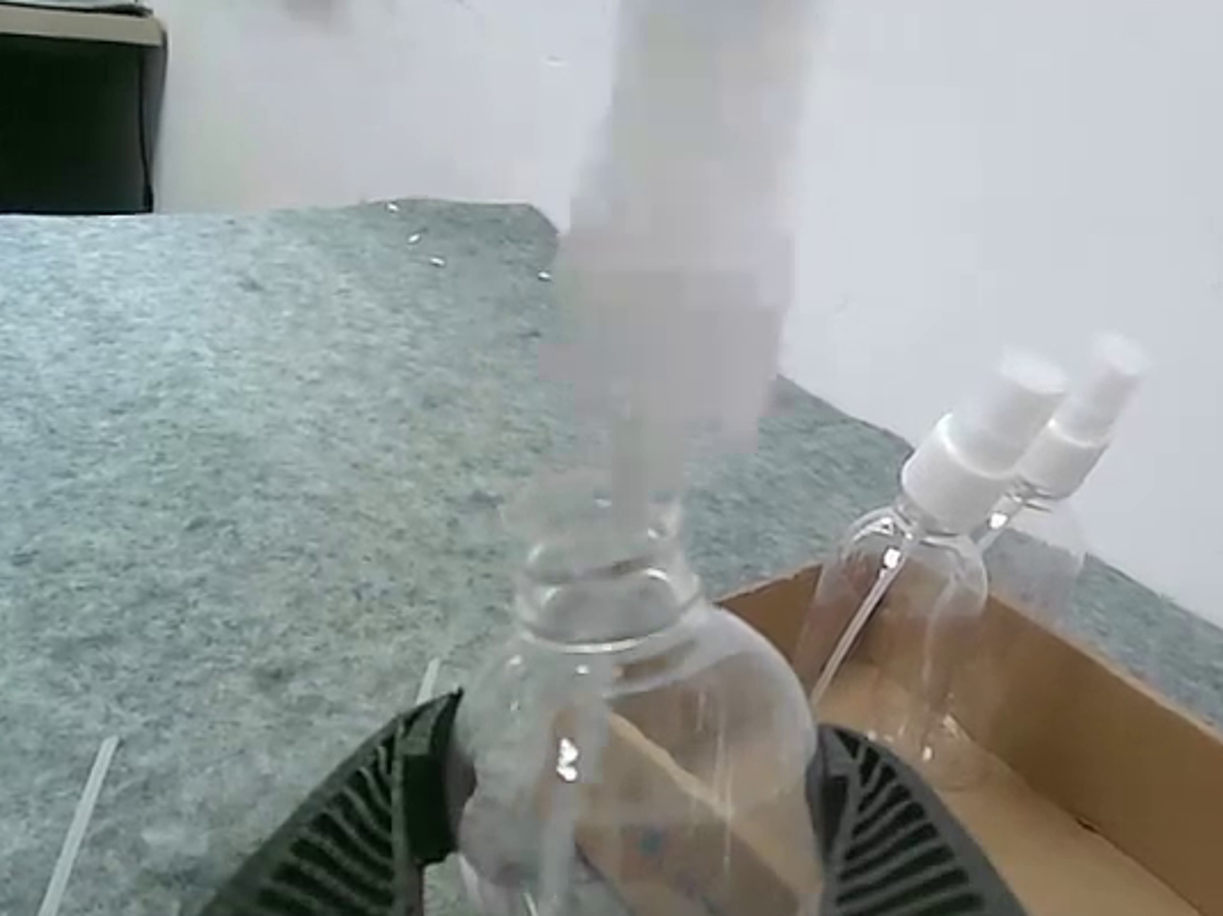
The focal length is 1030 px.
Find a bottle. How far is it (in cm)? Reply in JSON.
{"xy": [640, 731], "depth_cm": 12.2}
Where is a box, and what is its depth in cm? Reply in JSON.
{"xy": [1164, 859], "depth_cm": 31.2}
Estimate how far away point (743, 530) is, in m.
0.448
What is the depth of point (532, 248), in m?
0.692
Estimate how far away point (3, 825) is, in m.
0.251
